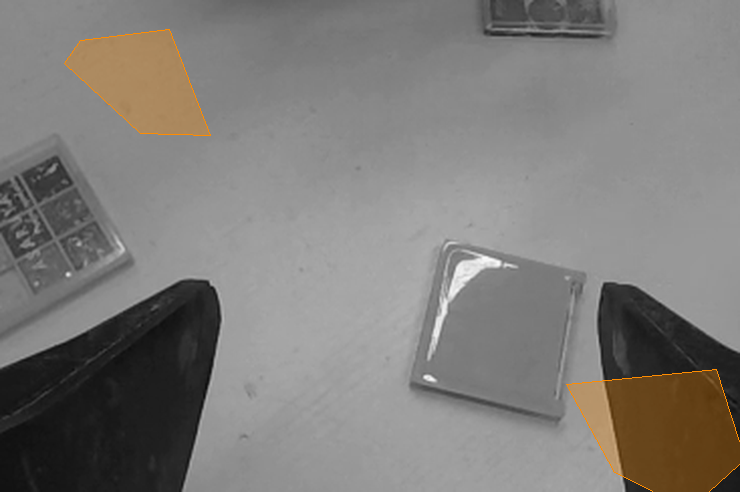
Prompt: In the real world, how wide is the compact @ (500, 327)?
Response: 6.3cm

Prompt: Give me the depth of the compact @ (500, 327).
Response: 35.1cm

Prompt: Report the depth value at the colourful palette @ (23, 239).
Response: 34.7cm

